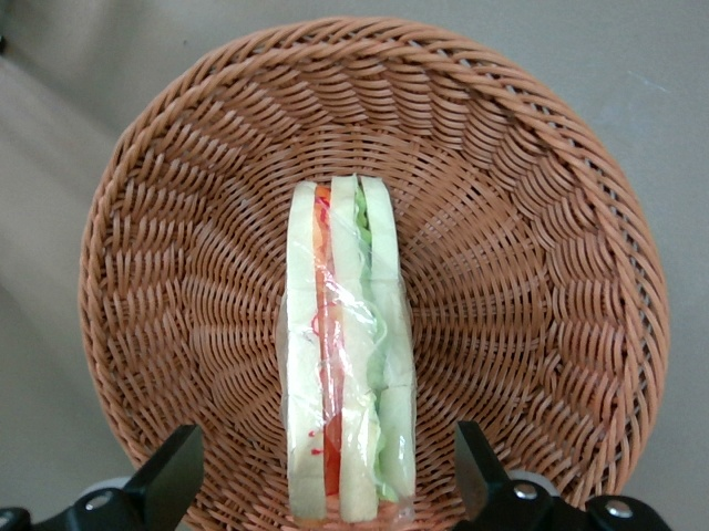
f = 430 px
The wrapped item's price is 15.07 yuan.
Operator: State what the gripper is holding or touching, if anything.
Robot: The gripper is open and doesn't appear to be holding anything.
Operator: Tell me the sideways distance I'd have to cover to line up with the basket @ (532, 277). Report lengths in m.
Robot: Best guess: 0.104 m to the right.
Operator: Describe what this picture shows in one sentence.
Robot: A sandwich in clear plastic wrap lies in a round brown wicker basket on a grey surface, with two black gripper fingers at the bottom edge.
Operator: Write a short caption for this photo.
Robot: A wrapped sandwich in a round wicker basket, seen from above.
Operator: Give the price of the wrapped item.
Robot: 15.07 yuan
